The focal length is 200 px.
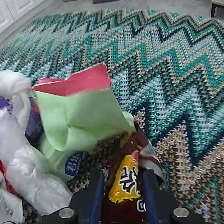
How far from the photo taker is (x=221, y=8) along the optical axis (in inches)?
48.29

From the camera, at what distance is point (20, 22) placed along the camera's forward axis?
1.778 metres

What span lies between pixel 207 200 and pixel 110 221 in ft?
0.256

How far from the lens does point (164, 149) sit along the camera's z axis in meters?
0.159

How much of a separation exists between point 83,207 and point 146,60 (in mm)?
195

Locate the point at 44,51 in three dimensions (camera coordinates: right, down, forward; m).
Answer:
(-0.114, -0.104, 0.311)

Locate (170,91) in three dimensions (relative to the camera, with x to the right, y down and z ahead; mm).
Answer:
(60, -21, 196)

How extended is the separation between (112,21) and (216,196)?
307 millimetres

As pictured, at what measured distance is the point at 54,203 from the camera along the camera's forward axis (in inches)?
4.81

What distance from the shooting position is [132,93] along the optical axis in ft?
0.675

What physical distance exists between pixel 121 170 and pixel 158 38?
8.25 inches

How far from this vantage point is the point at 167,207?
78 mm

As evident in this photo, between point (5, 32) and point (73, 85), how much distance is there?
200.1cm

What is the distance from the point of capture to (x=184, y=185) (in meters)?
0.137

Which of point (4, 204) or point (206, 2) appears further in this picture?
point (206, 2)

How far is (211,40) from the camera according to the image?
23.6cm

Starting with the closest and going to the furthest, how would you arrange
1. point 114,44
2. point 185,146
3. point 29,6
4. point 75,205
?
point 75,205, point 185,146, point 114,44, point 29,6

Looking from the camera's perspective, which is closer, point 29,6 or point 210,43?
point 210,43

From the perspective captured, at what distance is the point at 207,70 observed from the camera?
0.203 m

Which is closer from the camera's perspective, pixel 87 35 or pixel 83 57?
pixel 83 57

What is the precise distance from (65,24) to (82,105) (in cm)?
30.0

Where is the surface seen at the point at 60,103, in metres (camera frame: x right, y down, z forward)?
(-0.036, -0.006, 0.134)

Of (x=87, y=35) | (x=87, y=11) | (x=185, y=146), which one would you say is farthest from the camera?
(x=87, y=11)
